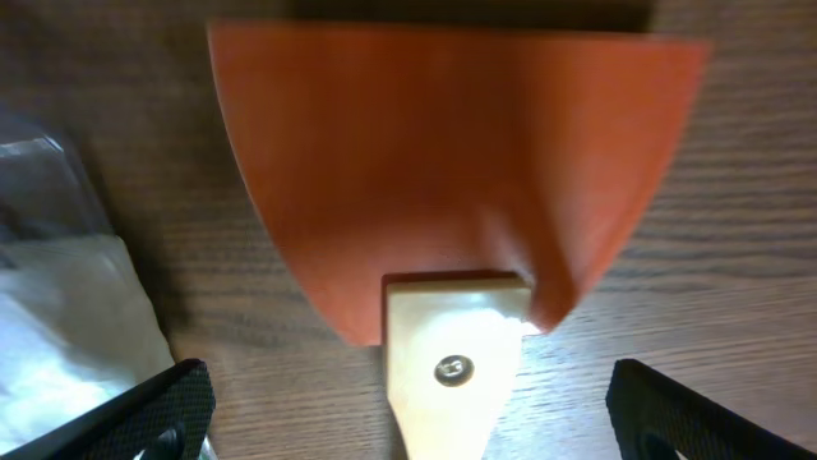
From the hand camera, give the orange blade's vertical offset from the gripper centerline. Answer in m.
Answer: up: 0.05 m
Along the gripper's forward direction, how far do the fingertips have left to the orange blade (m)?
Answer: 0.01 m
